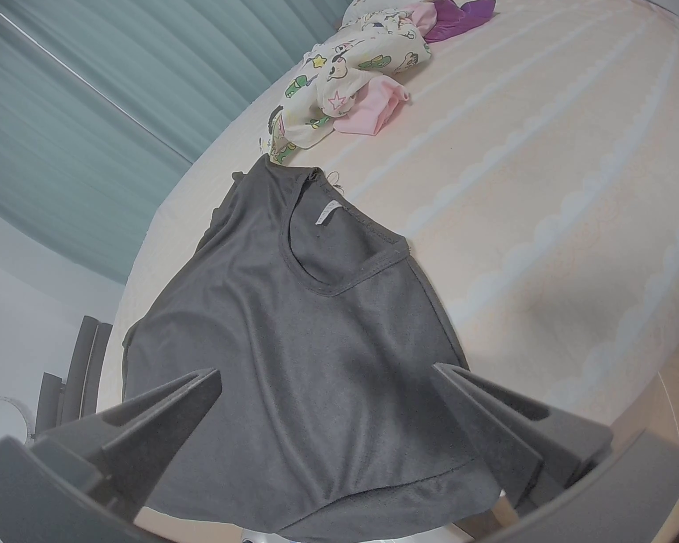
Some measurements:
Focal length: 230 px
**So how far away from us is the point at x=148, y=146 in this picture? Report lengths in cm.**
Roughly 112.0cm

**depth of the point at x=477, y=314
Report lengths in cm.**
Roughly 12.7cm

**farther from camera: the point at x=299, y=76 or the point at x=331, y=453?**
The point at x=299, y=76

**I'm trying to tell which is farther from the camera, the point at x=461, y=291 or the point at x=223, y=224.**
The point at x=223, y=224

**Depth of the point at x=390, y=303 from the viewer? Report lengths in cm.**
Roughly 14.7cm

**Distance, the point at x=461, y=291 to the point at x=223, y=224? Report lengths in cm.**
Roughly 34.1cm

